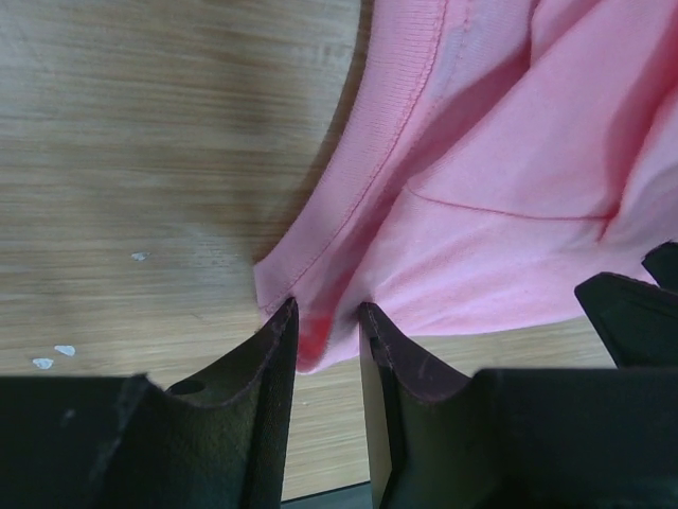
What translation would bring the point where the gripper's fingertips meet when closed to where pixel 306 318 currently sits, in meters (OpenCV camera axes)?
(-0.009, 0.004, 0.001)

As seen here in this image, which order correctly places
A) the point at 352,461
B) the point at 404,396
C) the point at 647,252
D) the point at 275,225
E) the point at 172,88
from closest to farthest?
the point at 404,396, the point at 172,88, the point at 275,225, the point at 647,252, the point at 352,461

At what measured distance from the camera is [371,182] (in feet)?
0.376

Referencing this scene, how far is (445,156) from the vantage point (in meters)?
0.114

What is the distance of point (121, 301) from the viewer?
0.130m

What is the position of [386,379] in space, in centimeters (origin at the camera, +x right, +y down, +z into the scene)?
(0.9, 2.3, 7.9)

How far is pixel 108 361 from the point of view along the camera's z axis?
150mm

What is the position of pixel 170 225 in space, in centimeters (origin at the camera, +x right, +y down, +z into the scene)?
(-4.7, -0.9, 11.4)

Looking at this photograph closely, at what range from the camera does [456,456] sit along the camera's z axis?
0.045m

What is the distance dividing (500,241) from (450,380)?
0.079 m

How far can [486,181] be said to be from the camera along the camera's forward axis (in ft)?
0.401

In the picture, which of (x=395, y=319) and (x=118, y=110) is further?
(x=395, y=319)

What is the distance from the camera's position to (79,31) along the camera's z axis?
7.6 centimetres

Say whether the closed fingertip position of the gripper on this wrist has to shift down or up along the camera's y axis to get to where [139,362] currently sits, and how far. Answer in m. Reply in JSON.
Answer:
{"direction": "down", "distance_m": 0.021}

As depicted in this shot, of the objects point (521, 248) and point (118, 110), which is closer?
point (118, 110)

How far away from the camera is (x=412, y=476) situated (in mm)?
64

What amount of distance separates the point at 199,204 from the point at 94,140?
2.9 cm

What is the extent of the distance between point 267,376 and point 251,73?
0.210ft

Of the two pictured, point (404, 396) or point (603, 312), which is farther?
point (603, 312)

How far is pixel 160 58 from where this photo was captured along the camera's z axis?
0.083 meters

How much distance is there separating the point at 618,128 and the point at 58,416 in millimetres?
146

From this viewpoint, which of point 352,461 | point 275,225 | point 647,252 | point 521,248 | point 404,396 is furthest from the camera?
point 352,461

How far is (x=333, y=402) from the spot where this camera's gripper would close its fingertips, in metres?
0.102

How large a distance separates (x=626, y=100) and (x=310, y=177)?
0.298 ft

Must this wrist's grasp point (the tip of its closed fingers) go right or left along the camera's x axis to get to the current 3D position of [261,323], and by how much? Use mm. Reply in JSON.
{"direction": "left", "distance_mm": 27}

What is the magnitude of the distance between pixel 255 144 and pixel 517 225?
0.090m

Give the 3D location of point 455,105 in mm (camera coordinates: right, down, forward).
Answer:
(29, -38, 105)
